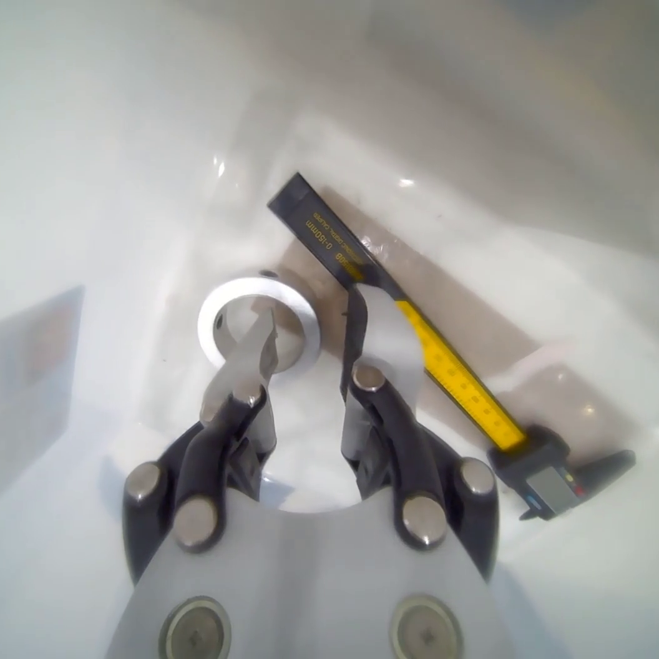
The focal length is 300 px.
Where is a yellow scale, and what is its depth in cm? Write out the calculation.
Pixel: (445, 367)
Endpoints: (441, 387), (466, 364)
Apparent span = √((466 − 441)² + (387 − 364)²) = 34 px
Real span ≈ 1.4 cm
Depth = focal length × real span ÷ apparent span = 300 × 1.4 ÷ 34 = 12.4 cm
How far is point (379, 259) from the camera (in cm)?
11.6
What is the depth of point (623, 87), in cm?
8.9
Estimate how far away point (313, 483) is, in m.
0.172
